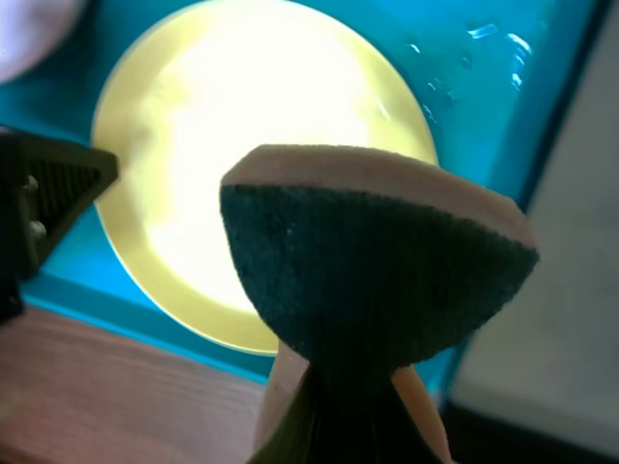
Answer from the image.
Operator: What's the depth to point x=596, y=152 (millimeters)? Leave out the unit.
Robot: 193
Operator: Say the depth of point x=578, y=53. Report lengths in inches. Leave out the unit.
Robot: 7.2
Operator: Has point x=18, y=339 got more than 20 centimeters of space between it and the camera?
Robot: Yes
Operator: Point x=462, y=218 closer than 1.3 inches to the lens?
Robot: No
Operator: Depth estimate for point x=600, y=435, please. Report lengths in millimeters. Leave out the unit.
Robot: 236
